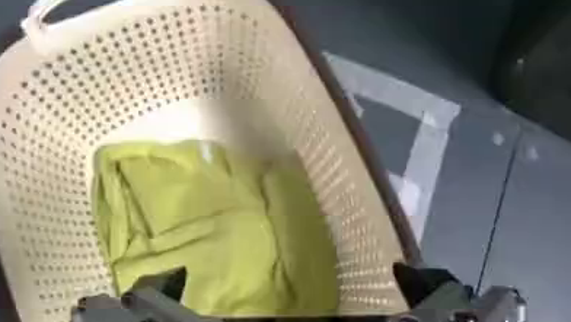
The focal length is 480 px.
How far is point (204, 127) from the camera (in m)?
0.621
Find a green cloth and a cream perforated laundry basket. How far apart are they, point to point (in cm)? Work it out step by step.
Green cloth: pixel (206, 210), depth ≈ 57.0 cm
Cream perforated laundry basket: pixel (182, 63), depth ≈ 55.8 cm
Gap in the image plane ≈ 17.3 cm
Depth gap = 57.0 − 55.8 = 1.2 cm
Distance = √(gap in the image plane² + depth gap²) = √(17.3² + 1.2²) = 17.3 cm
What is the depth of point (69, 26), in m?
0.440
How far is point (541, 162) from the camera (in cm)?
64.3
